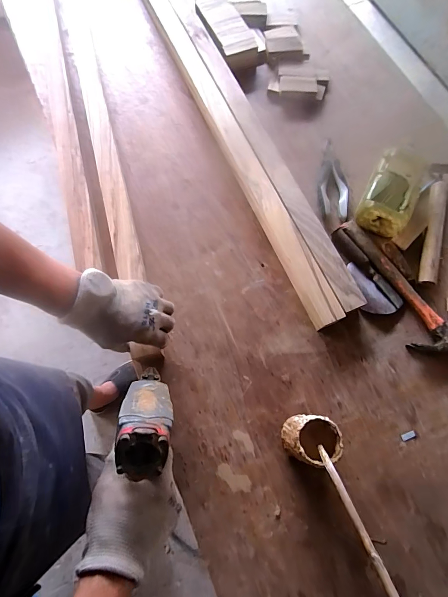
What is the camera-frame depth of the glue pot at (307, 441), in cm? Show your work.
Edge pixels: (281, 441), (343, 441)
Real size parallel to the image plane ≈ 9.2 cm
Size in pixels = 343 - 281 = 62 px
Focal length ≈ 320 px
Distance from the camera = focal length × real size / size in pixels = 320 × 9.2 / 62 = 47.5 cm
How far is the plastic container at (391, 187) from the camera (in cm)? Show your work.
Edge pixels: (412, 153), (375, 234)
Real size parallel to the image plane ≈ 17.2 cm
Size in pixels = √((412 - 375)² + (234 - 153)²) = 89 px
Distance from the camera = focal length × real size / size in pixels = 320 × 17.2 / 89 = 61.8 cm
